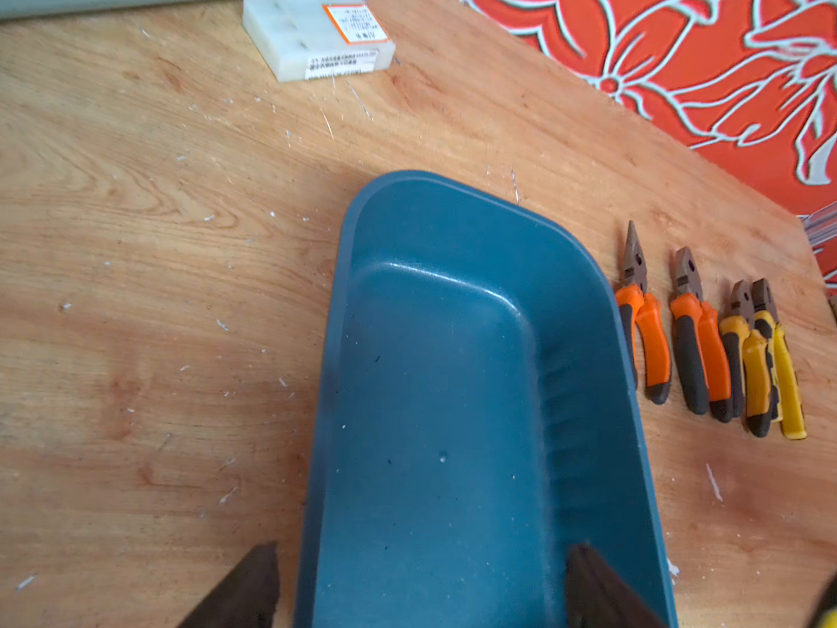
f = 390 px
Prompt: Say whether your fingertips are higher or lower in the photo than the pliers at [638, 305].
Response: lower

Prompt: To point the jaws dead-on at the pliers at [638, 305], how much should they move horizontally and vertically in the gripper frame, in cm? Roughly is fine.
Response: 18 centimeters right, then 3 centimeters down

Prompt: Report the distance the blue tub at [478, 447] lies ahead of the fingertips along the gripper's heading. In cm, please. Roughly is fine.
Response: approximately 12 centimeters

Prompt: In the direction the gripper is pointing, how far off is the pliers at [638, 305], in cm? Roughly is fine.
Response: approximately 24 centimeters

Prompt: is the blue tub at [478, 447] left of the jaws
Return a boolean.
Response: false

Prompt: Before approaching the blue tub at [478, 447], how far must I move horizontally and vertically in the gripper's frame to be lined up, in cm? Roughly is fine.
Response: 4 centimeters right, then 7 centimeters down

